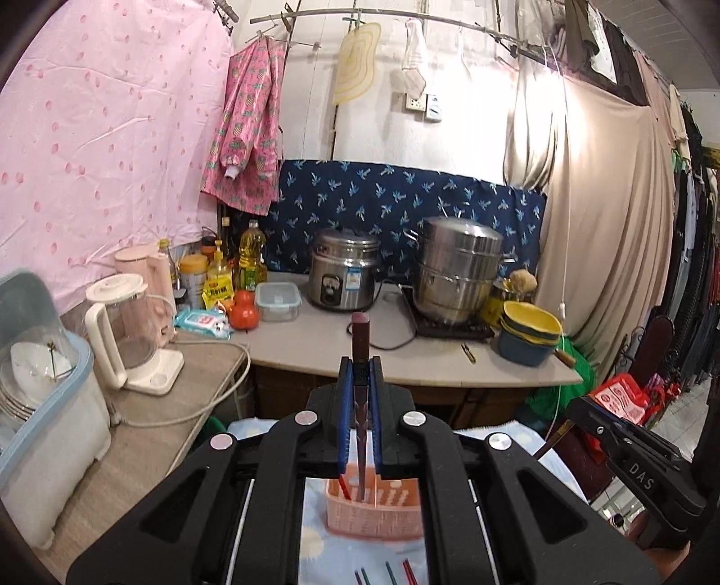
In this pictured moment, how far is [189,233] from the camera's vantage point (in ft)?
2.934

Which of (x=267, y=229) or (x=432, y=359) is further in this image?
(x=267, y=229)

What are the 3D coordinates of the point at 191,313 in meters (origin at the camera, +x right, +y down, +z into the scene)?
(-0.523, 0.066, 0.739)

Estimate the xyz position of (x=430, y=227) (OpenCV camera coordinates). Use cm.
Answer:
(21.7, -20.1, 82.9)

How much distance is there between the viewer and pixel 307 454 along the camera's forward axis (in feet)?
0.218

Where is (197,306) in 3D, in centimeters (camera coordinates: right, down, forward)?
(-53.0, 4.6, 78.7)

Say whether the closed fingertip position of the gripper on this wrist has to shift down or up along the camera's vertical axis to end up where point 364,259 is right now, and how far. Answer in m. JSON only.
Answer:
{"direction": "up", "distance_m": 0.142}

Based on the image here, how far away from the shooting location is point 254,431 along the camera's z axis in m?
0.479

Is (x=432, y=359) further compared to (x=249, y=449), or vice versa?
(x=432, y=359)

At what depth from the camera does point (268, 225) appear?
1.168m

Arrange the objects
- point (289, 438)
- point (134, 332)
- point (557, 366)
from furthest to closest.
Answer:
point (557, 366) → point (134, 332) → point (289, 438)

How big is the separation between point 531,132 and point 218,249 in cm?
134.8

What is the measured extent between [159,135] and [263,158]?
0.426 m

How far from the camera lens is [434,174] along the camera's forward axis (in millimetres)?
1037

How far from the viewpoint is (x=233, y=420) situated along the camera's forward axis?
72.3cm

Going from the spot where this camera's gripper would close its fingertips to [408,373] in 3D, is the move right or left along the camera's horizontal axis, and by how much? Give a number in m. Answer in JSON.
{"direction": "right", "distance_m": 0.127}

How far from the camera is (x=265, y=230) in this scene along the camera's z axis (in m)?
1.180

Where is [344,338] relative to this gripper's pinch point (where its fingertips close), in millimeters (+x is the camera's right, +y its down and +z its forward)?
(-48, 103, 690)

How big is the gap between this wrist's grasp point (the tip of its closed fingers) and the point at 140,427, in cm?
51.0

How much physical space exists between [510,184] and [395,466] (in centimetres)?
137.0

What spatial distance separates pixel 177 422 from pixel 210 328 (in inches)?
13.43

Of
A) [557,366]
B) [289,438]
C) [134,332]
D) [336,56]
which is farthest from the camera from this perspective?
[336,56]

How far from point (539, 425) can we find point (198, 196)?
5.350 ft

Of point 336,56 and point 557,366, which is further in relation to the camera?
point 336,56

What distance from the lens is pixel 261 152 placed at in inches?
35.46

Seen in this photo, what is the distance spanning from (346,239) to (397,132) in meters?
0.608

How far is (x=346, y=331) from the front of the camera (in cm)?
85.9
